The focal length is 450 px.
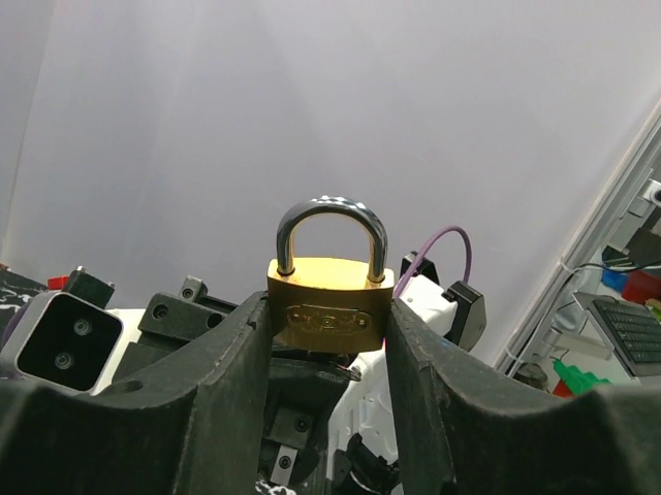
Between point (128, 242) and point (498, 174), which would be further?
point (128, 242)

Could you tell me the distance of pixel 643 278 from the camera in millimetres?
2909

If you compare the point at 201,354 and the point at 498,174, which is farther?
the point at 498,174

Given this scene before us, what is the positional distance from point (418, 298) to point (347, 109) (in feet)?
1.44

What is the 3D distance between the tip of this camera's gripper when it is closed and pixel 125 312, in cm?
15.4

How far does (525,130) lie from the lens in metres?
0.78

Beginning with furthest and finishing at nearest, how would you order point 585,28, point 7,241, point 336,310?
point 7,241 → point 585,28 → point 336,310

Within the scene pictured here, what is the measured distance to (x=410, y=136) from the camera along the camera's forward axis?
782 millimetres

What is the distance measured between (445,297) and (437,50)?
1.567 ft

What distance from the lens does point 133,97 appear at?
0.79 m

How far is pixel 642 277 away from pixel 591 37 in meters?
2.78

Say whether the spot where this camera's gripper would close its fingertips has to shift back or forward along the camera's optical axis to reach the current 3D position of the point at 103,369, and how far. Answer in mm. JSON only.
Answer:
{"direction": "forward", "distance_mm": 87}

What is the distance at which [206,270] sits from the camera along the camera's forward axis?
34.96 inches

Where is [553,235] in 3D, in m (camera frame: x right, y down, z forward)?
(0.421, -0.022, 0.838)

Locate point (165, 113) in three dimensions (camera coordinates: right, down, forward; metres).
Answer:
(-0.293, -0.237, 0.795)

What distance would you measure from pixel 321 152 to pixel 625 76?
1.752ft

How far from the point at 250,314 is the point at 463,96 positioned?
73.8 centimetres

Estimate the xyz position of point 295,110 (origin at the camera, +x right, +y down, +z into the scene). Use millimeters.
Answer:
(-60, -236, 773)

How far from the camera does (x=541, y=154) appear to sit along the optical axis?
79.2cm

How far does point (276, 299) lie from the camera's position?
13.5 centimetres

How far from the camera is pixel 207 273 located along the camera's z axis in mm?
890

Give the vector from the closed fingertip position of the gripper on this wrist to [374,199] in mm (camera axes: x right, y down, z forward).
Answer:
(81, -107, 672)

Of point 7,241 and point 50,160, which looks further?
point 7,241

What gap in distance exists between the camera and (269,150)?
80.0 cm

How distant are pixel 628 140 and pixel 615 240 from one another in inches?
8.40

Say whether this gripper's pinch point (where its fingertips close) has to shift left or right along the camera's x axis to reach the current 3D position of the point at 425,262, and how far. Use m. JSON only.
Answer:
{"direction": "right", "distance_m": 0.104}

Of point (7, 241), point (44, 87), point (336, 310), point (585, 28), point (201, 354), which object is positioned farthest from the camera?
point (7, 241)
